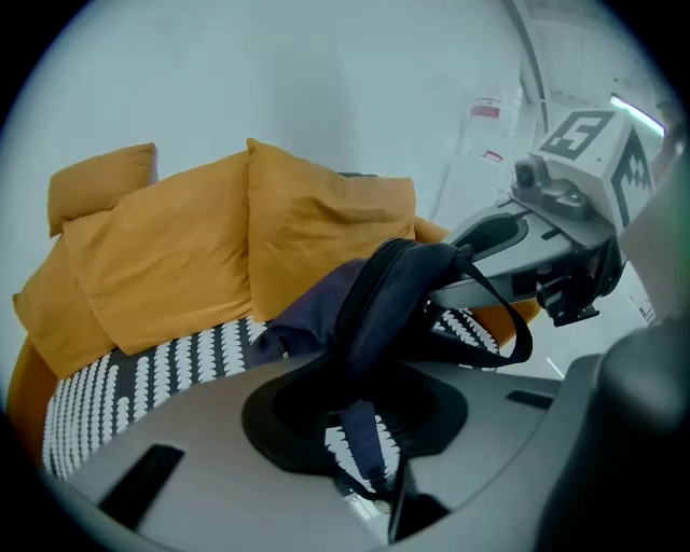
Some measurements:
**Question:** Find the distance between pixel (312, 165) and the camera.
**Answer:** 29.7 cm

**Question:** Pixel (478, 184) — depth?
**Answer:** 61.5 cm

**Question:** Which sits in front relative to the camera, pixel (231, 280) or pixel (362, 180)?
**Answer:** Pixel (231, 280)

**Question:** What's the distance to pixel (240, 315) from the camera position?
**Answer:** 34.5 cm

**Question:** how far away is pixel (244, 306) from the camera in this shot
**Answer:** 34.3 cm

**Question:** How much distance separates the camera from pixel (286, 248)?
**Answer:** 29.4 cm

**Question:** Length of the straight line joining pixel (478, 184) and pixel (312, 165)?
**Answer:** 82.2 cm

